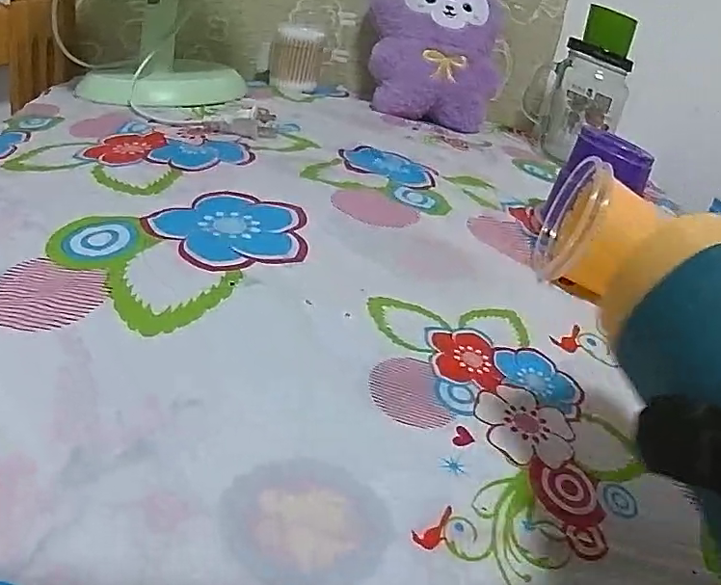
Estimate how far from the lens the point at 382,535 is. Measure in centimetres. 15.5 centimetres
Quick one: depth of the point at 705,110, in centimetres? 72.8 centimetres
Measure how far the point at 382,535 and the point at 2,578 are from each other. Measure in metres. 0.104 metres
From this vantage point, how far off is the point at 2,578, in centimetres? 11.5 centimetres
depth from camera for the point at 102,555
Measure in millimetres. 129 millimetres
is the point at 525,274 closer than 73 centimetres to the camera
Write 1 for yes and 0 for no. 1
